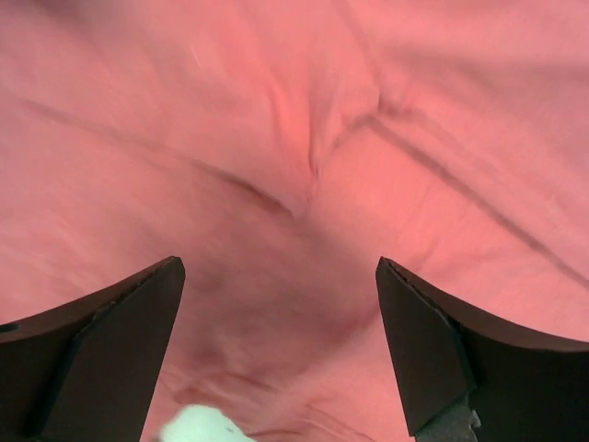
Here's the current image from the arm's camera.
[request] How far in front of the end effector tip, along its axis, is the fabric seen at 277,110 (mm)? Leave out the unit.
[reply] 100
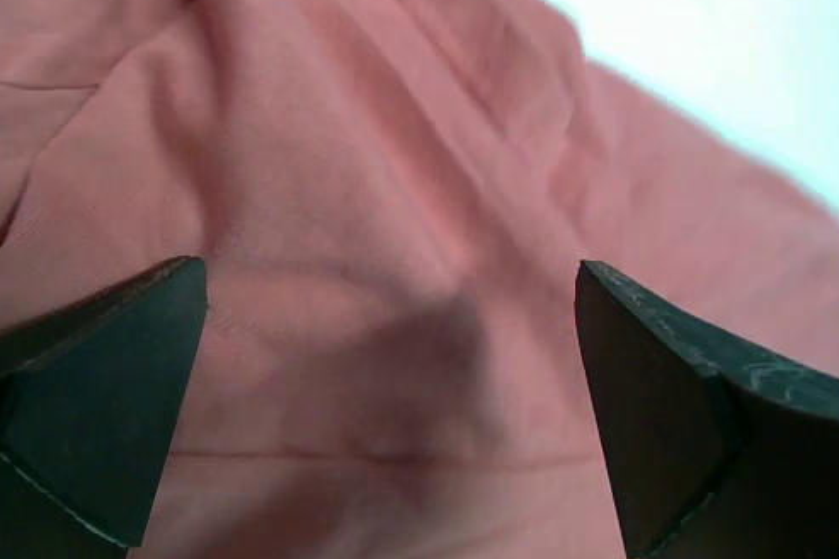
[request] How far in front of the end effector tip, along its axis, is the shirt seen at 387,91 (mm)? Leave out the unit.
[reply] 63
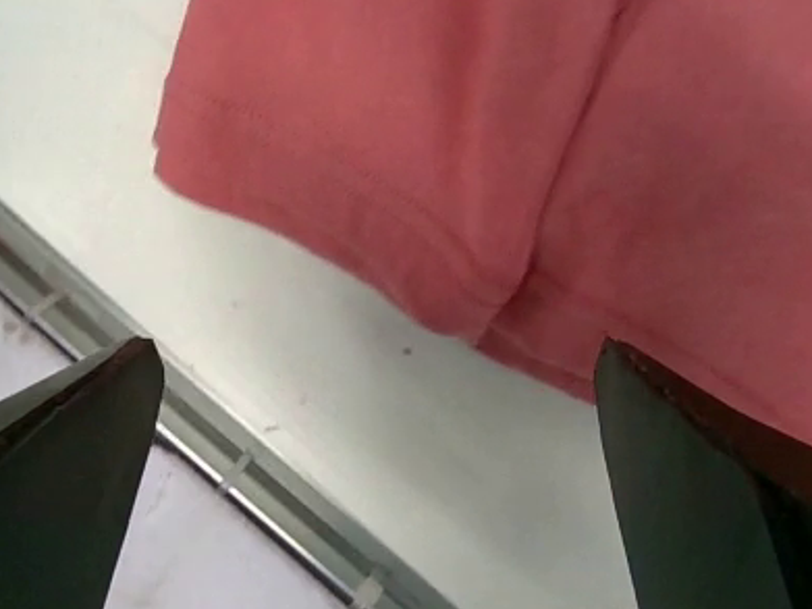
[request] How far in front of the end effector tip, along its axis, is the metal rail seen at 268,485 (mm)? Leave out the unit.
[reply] 41
